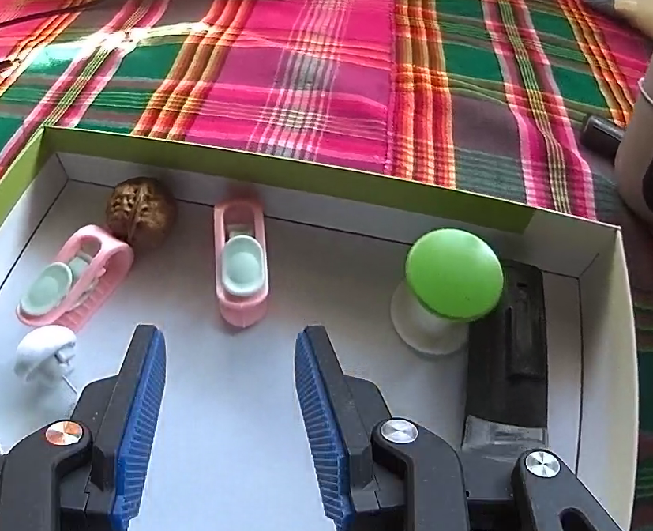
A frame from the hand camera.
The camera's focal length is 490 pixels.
Input: Need depth of the spot at (548, 329) from the camera. In centimetres, please.
Output: 17.6 cm.
Input: Is the spot at (466, 204) nearer the camera than the spot at (55, 505), or is it the reverse?
Output: The spot at (55, 505).
Input: How far from the camera would you say the spot at (185, 67) is in centimetres?
Output: 25.3 cm.
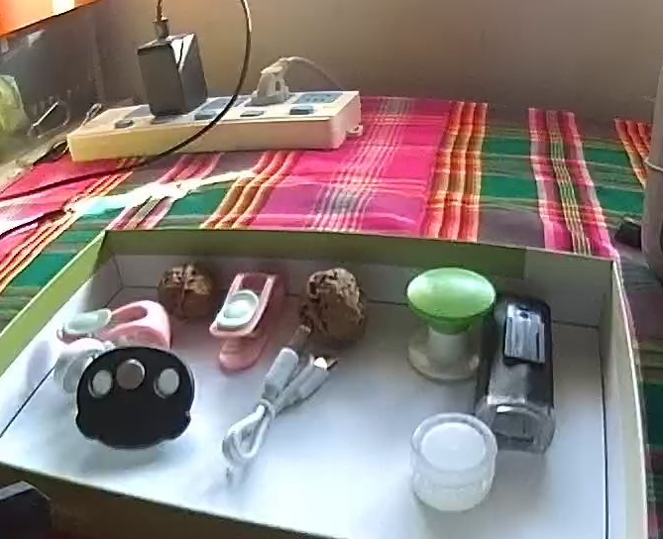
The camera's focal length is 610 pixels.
Input: Need depth of the spot at (474, 130) from the camera. In centimetres, please.
Output: 47.2 cm.
Input: Is the spot at (454, 125) nearer the camera than the spot at (233, 215), or is it the reverse?
Output: The spot at (233, 215).
Input: How far from the camera would you say the spot at (387, 405) is in centimetres?
Output: 21.8 cm.
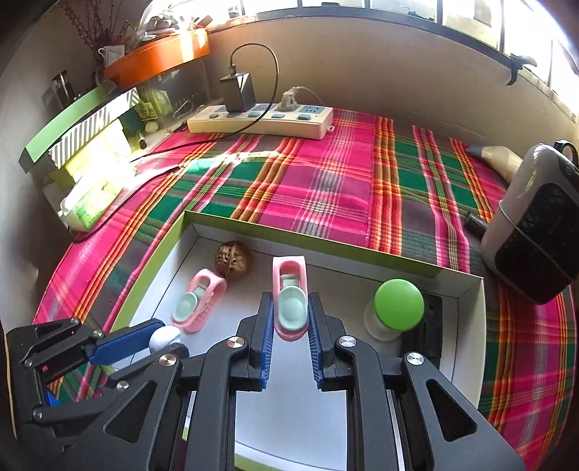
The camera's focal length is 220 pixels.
Input: Need depth of the spot at (175, 153) from the camera. In centimetres, please.
Output: 31.4 cm.
Input: Is the spot at (263, 199) nearer the camera than the spot at (252, 396), or is it the reverse?
Output: The spot at (252, 396).
Input: How far from the camera would you say the spot at (409, 299) is in centimetres?
Output: 11.6 cm.
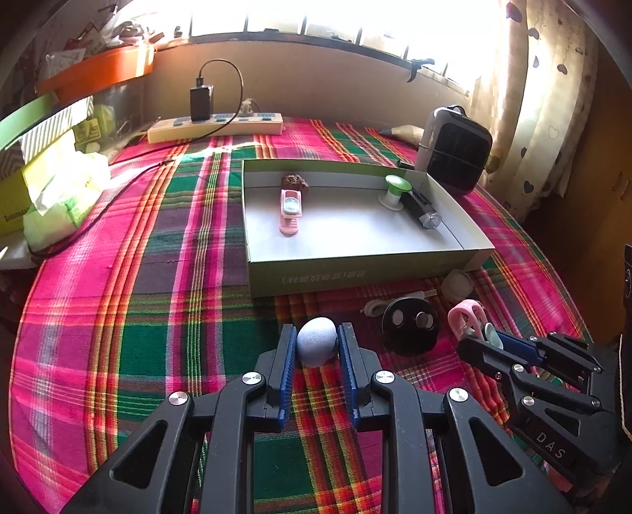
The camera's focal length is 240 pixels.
Input: Need depth of the spot at (224, 411) from the camera. In centimetres, please.
Output: 6.1 cm.
Input: Is the spot at (162, 314) nearer the camera than the spot at (214, 186), or is it the reverse?
Output: The spot at (162, 314).
Input: How far from the camera would you say the spot at (206, 248) is in centimetres?
Output: 18.5 cm.
